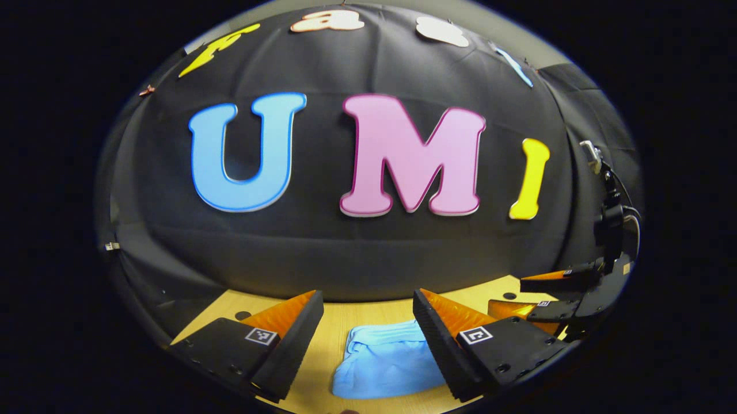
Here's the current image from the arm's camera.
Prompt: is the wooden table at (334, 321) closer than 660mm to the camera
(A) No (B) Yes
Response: B

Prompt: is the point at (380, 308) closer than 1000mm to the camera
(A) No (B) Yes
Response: B

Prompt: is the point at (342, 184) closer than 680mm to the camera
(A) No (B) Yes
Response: B

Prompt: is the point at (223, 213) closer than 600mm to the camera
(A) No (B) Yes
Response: B

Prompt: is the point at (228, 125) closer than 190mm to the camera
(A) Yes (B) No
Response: B

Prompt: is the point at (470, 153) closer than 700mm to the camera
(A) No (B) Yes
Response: B

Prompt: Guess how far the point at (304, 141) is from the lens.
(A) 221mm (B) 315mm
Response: B

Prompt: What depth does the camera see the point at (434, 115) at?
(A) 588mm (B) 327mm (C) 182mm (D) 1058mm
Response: B

